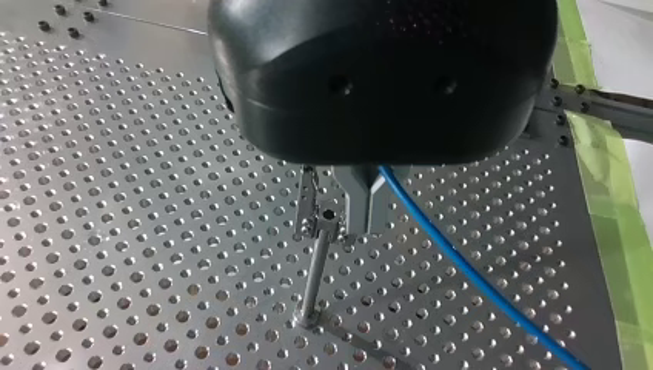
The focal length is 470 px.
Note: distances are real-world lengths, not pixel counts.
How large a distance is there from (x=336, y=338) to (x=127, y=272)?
0.15 m

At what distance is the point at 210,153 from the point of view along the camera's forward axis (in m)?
0.40

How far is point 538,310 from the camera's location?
13.80 inches

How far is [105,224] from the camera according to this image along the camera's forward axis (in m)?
0.35

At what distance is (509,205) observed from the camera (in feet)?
1.34

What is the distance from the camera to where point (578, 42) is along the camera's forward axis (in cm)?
57.8

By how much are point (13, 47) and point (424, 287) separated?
440 millimetres

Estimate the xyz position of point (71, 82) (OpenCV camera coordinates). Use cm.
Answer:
(-23.7, -10.7, 42.8)

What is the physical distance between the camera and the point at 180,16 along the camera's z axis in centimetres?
50.8

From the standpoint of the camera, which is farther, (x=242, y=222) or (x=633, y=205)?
(x=633, y=205)

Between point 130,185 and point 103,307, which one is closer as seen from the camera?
point 103,307

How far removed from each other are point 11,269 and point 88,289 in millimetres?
55

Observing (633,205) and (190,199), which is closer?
(190,199)

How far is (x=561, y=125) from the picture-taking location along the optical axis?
481mm

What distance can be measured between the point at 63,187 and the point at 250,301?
0.567ft

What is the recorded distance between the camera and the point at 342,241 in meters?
0.36

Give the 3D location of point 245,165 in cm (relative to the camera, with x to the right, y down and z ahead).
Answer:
(-7.4, -2.9, 40.0)

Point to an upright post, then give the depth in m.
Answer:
(313, 273), 0.272 m
